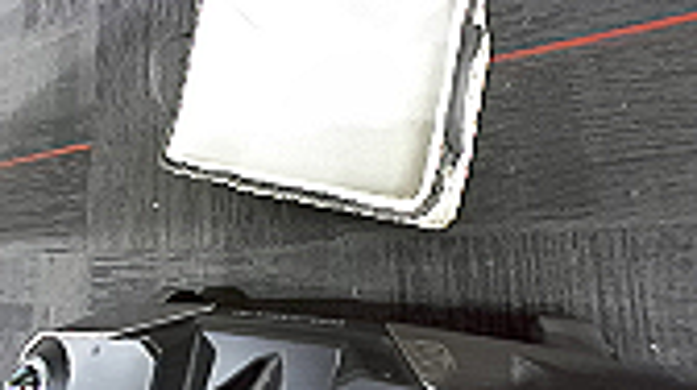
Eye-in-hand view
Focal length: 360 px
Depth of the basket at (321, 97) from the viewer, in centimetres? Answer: About 59.6 centimetres.
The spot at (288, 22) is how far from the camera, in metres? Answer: About 0.565 metres.
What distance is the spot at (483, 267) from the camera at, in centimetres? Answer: About 48.6 centimetres.
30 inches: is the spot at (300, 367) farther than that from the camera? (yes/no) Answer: No.
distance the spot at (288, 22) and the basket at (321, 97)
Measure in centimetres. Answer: About 12.4 centimetres.
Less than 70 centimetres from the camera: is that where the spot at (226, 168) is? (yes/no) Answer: Yes.
